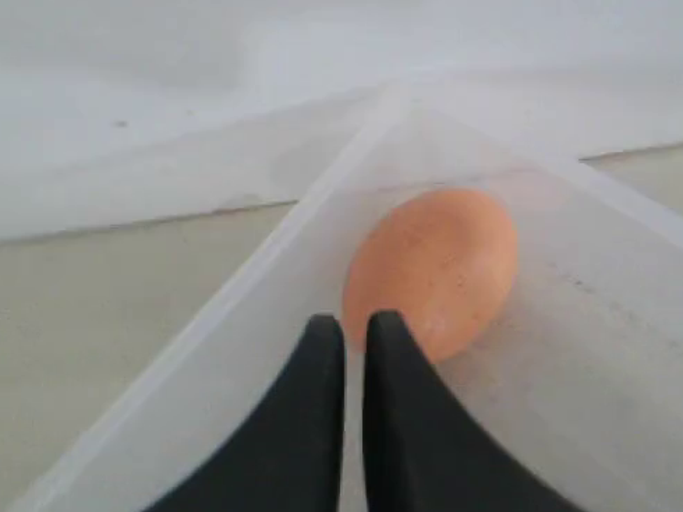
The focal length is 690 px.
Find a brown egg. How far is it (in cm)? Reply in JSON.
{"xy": [436, 262], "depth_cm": 18.3}
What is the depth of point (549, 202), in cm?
22.9
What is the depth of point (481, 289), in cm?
18.5
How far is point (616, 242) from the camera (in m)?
0.217
